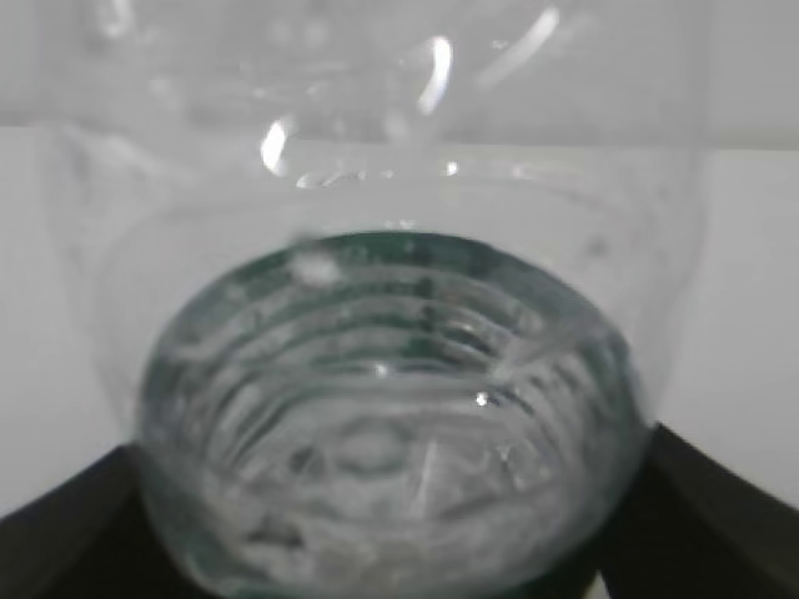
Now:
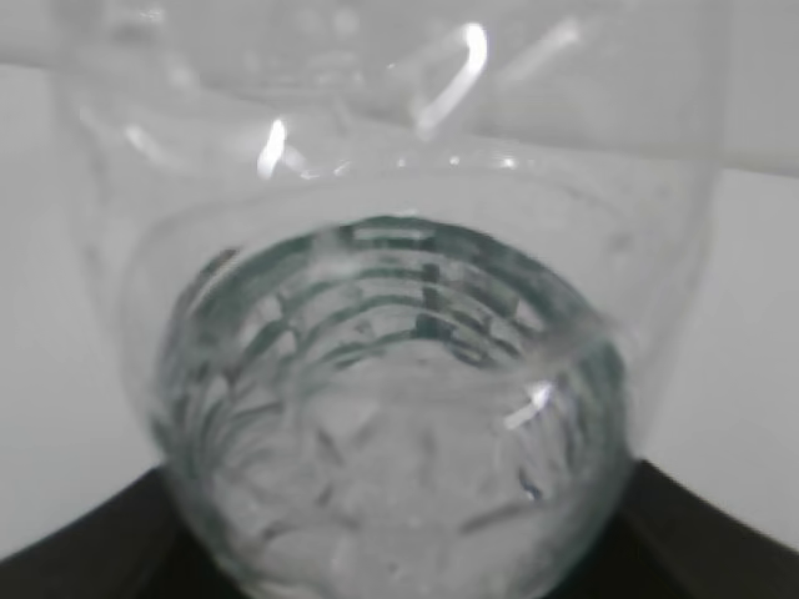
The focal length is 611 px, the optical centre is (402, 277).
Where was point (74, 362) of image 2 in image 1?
out of view
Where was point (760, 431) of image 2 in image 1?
out of view
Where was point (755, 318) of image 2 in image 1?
out of view
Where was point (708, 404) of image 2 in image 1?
out of view
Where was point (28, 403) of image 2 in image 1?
out of view
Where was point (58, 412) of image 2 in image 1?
out of view
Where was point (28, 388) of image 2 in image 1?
out of view
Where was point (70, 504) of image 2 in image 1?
out of view
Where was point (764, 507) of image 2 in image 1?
out of view
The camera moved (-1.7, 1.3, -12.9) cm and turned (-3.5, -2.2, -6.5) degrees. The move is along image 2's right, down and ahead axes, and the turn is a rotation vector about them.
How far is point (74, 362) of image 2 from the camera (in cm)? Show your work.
Match in image 1: out of view, so can't triangulate
Depth: about 25.8 cm
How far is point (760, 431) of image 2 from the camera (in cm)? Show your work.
Match in image 1: out of view, so can't triangulate
Depth: about 24.2 cm
